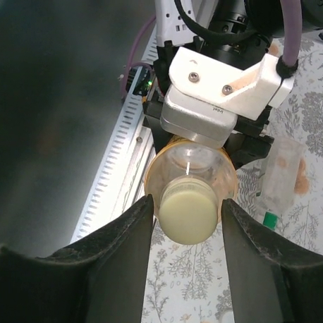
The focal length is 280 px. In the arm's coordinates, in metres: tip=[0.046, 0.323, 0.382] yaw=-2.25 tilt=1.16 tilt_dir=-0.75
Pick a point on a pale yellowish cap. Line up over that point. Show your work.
Pale yellowish cap: at (189, 218)
Going straight down, the gripper lands at: (186, 203)
Gap right in the image ≈ 0.000 m
Gap up in the image ≈ -0.008 m
Image right, in the arm's axes = (cos(yaw), sin(yaw)) = (cos(-2.25), sin(-2.25)) = (-0.628, -0.778)
Image up, in the arm's axes = (-sin(yaw), cos(yaw)) = (0.778, -0.628)
Move = gap right × image right + gap up × image up = 0.000 × (-0.628, -0.778) + (-0.008) × (0.778, -0.628) = (-0.006, 0.005) m
New position = tip + move = (0.046, 0.323) + (-0.006, 0.005) = (0.040, 0.328) m
Length of the move = √((-0.006)² + 0.005²) = 0.008 m
Lined up already (within 0.02 m)? 0.008 < 0.02, so yes
